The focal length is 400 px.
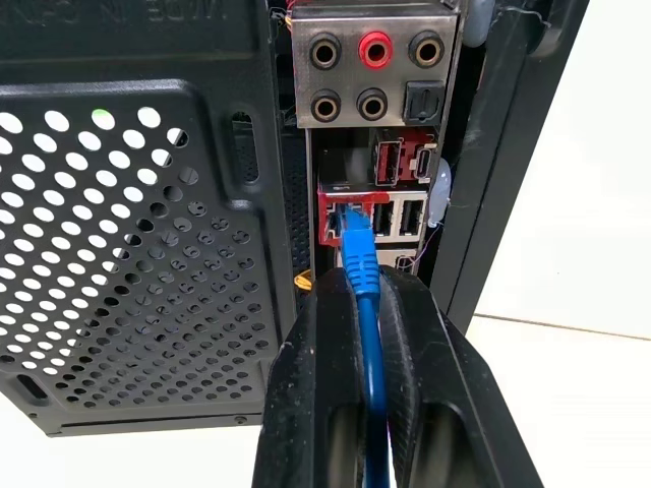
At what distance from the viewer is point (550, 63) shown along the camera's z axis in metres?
0.092

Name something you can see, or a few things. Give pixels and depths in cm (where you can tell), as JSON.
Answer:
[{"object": "blue ethernet cable", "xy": [361, 305]}, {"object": "port", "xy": [344, 216], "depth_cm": 11.9}]

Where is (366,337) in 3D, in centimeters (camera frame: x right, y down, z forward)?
(0.9, 1.8, 7.9)

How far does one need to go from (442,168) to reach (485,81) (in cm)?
2.6

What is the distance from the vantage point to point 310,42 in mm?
90

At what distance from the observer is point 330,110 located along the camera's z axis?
102 millimetres

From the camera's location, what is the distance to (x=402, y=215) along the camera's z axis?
0.125 meters

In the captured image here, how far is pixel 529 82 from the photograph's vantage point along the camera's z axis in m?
0.094

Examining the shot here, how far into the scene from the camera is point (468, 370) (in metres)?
0.063

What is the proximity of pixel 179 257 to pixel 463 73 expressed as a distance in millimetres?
95

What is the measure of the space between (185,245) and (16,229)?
0.046 meters

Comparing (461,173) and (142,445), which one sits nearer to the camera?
(461,173)

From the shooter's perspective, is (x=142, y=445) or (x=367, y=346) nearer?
(x=367, y=346)

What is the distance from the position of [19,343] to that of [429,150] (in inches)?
5.99

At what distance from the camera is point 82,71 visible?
88mm

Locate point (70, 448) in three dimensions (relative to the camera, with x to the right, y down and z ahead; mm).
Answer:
(-118, 97, 188)

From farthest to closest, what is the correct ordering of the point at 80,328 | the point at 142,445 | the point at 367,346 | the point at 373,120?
1. the point at 142,445
2. the point at 80,328
3. the point at 373,120
4. the point at 367,346

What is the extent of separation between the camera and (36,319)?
5.28 inches
